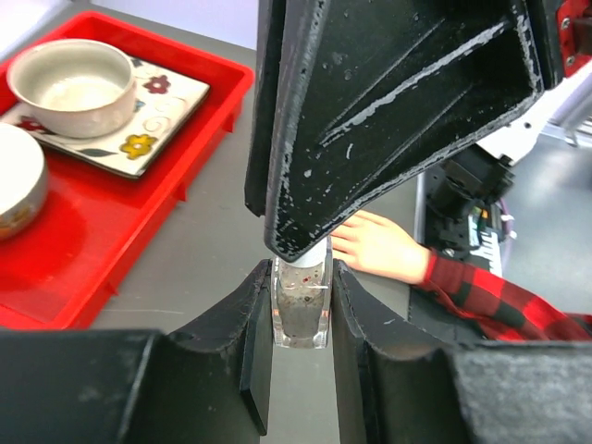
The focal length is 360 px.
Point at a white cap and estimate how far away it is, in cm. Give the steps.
Pixel: (309, 261)
Edge pixels: (298, 267), (327, 246)
Size in the image = √((327 − 298)² + (267 − 246)²) = 36 px
Real size ≈ 1.2 cm
Depth = focal length × real size / size in the image = 360 × 1.2 / 36 = 12.0 cm
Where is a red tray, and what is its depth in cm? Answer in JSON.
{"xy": [65, 265], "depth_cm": 41.5}
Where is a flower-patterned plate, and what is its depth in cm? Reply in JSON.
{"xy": [167, 96], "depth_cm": 54.9}
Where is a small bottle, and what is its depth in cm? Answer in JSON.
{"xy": [301, 282], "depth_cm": 11.9}
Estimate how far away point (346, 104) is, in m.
0.083
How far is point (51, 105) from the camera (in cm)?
48.9
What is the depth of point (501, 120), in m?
0.088
